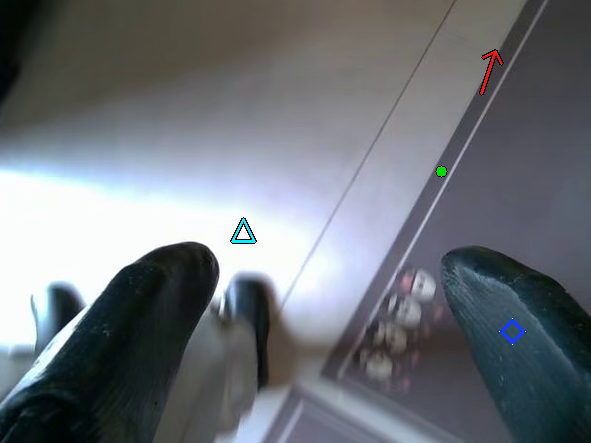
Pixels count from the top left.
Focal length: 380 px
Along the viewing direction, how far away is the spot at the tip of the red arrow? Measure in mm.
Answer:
I'd estimate 647 mm.
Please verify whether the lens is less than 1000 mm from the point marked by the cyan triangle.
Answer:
Yes
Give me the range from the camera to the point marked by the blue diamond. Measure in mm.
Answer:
It's about 72 mm away.
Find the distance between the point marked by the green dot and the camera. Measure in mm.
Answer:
Approximately 640 mm.
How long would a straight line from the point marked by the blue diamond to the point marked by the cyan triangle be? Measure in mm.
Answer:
That's roughly 586 mm.
